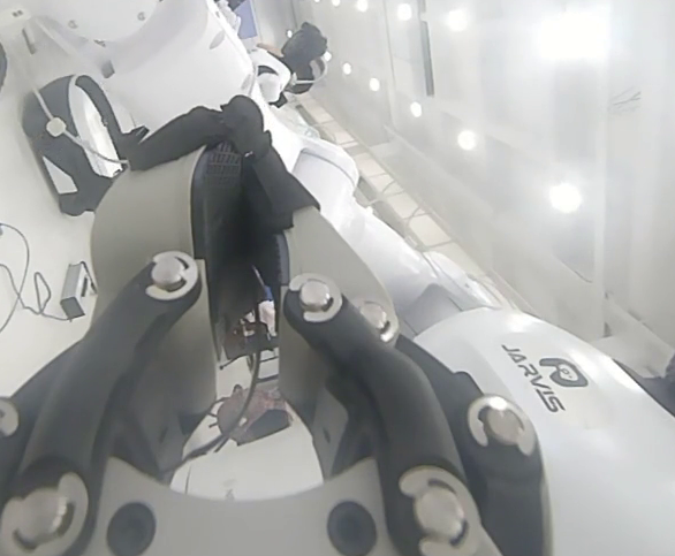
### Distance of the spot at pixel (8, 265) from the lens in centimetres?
around 184 centimetres

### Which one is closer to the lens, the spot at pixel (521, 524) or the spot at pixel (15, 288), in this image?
the spot at pixel (521, 524)

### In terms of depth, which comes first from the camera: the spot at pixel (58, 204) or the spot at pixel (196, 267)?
the spot at pixel (196, 267)

